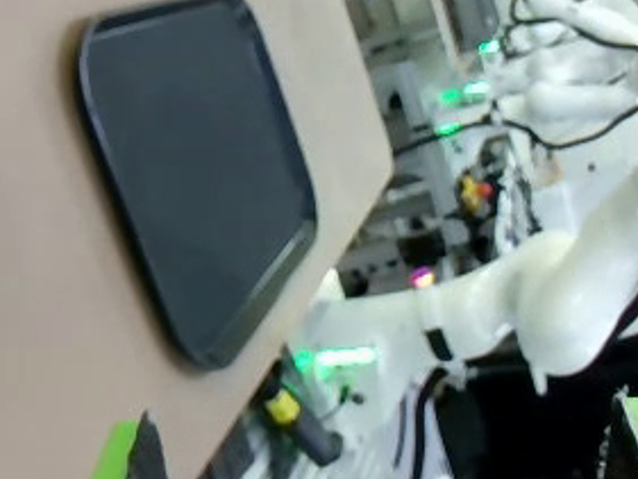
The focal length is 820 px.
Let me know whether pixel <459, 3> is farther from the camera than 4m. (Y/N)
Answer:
N
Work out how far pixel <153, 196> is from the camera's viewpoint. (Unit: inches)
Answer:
22.4in
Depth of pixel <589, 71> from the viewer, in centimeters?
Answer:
253.8cm
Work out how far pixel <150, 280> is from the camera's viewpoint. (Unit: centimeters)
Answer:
52.9cm
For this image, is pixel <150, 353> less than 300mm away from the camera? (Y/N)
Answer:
N
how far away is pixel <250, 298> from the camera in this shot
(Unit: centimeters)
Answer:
67.3cm
